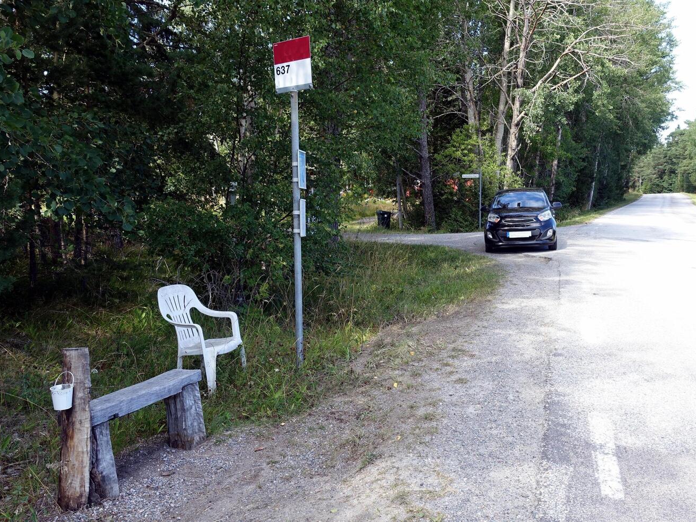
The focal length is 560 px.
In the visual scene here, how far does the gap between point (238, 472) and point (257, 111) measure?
4613 millimetres

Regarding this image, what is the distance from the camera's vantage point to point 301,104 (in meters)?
7.86

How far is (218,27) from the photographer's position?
23.4ft

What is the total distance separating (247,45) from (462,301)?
15.2ft

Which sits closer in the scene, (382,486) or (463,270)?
(382,486)

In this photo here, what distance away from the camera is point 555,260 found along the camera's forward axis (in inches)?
491

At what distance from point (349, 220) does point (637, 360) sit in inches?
173

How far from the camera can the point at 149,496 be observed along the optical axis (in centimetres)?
352

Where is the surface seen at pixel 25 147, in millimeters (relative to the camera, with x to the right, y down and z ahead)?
(-2650, -937, 4765)

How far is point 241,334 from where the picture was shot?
6.35m

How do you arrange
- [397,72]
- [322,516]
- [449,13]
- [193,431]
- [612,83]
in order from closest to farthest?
[322,516]
[193,431]
[397,72]
[449,13]
[612,83]

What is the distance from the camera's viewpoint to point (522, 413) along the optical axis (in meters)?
4.22

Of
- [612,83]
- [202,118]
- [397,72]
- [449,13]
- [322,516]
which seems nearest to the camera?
[322,516]

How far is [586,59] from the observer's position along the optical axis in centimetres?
2257

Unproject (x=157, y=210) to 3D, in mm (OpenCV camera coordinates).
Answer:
(-2335, -618, 7018)

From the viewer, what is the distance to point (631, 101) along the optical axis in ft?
92.0

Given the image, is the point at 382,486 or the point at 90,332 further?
the point at 90,332

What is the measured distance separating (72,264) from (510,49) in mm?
21097

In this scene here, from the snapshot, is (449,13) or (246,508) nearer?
(246,508)

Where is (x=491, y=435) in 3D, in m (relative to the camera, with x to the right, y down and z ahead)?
(1.00, 1.22, 3.88)

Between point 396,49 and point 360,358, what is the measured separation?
619 cm

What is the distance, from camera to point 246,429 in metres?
4.47

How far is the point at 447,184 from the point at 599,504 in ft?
74.9
